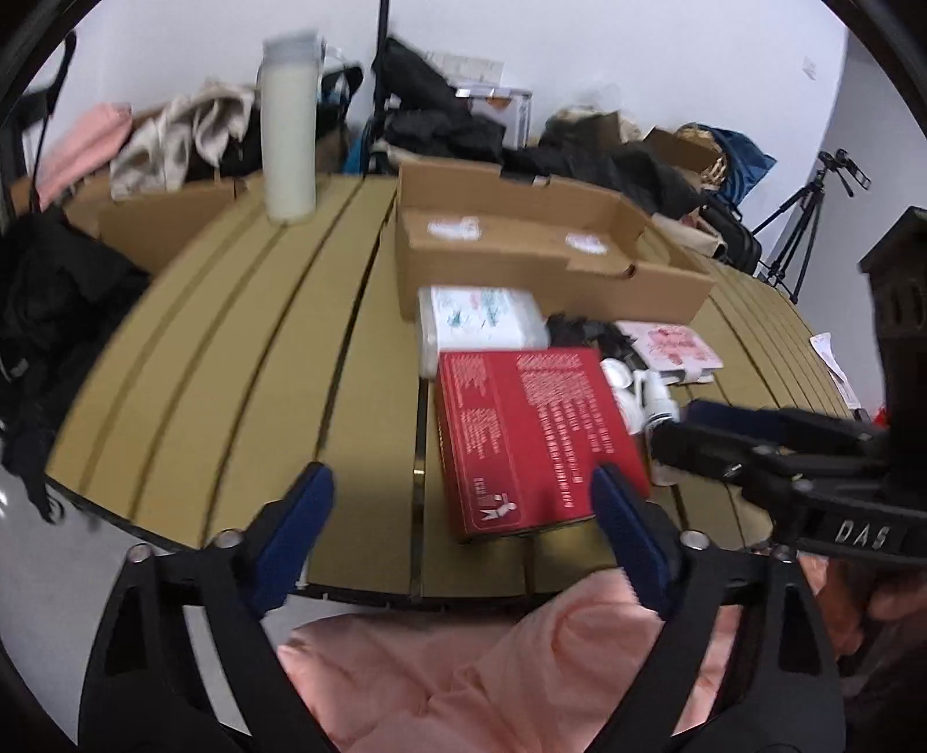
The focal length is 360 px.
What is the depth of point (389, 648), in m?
0.127
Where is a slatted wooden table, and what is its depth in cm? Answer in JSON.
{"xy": [231, 359], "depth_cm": 22.0}
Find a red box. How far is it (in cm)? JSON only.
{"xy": [533, 439], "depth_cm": 17.5}
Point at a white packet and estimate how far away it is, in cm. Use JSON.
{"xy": [480, 319], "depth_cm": 22.6}
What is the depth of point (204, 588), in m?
0.049
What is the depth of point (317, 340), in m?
0.247
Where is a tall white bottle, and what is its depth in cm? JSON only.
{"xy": [287, 127], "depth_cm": 27.6}
